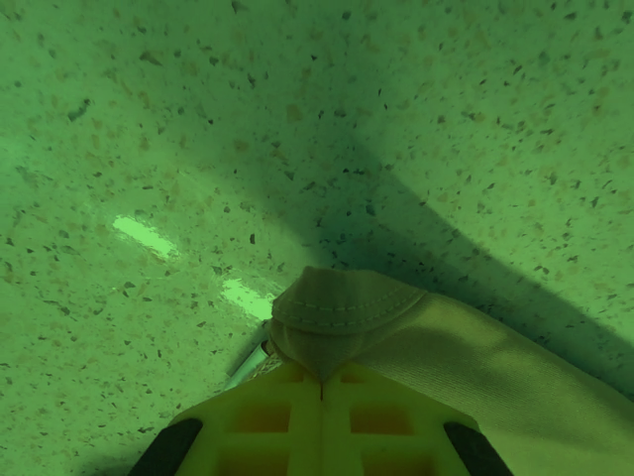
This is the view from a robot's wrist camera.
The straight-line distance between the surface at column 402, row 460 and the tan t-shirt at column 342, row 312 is 4.6 centimetres.
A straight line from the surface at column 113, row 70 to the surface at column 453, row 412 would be 11.1 centimetres long.
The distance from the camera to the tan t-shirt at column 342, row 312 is 10.1 centimetres.
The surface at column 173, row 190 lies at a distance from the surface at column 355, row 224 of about 5.5 centimetres.
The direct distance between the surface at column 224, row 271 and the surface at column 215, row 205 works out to 2.2 centimetres.
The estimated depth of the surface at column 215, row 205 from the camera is 11.5 centimetres.
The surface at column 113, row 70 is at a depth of 9.9 centimetres.
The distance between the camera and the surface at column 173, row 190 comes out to 11.3 centimetres.
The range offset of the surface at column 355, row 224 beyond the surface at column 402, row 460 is 6.1 centimetres.
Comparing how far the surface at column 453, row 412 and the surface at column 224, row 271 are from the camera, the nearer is the surface at column 453, row 412.
